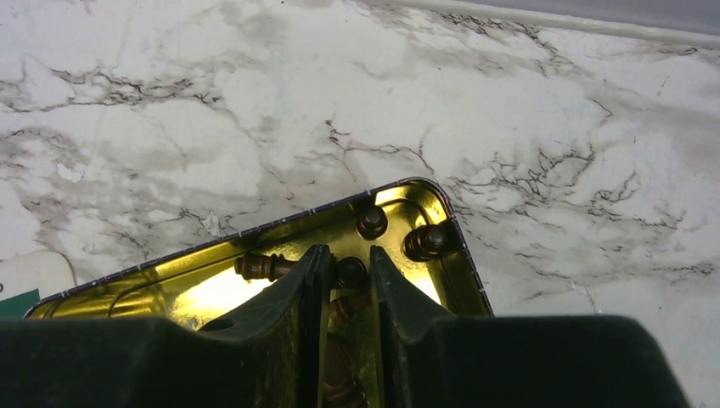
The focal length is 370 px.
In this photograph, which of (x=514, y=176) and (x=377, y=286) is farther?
(x=514, y=176)

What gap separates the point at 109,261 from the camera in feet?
0.63

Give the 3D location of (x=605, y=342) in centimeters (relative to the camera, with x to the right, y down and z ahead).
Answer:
(2.2, 1.2, 3.2)

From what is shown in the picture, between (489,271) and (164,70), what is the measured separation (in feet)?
0.70

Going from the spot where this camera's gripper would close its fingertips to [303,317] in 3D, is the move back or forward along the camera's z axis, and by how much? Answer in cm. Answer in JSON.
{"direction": "back", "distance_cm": 6.0}

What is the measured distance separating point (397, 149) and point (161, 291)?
144 mm

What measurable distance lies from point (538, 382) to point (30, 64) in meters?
0.29

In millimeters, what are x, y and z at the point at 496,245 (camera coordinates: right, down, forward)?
(71, 20, 193)

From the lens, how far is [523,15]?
21.7 centimetres

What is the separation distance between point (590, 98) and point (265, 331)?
0.726ft

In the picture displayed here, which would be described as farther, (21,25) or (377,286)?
(21,25)

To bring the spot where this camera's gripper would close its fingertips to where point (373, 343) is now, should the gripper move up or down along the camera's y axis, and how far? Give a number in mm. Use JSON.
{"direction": "down", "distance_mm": 50}

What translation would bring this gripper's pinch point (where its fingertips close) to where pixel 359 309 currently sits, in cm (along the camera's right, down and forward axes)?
(0.4, 3.3, 3.5)

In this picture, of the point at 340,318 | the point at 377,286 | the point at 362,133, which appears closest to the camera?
the point at 377,286

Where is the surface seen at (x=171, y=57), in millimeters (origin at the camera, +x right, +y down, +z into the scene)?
(-111, -87, 213)

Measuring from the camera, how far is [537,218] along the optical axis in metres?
0.20

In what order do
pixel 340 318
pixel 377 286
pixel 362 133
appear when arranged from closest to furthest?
pixel 377 286
pixel 340 318
pixel 362 133

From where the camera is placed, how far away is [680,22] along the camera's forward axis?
21.5cm

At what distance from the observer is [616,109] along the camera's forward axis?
206 mm

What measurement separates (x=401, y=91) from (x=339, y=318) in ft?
0.42

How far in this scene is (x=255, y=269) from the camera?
0.18 metres

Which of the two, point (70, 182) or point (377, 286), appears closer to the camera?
point (377, 286)

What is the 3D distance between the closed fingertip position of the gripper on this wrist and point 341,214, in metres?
0.03

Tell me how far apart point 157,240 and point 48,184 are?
0.07 m

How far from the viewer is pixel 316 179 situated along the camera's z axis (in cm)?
20.0

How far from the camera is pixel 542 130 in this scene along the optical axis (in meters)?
0.20

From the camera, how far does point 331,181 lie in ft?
0.66
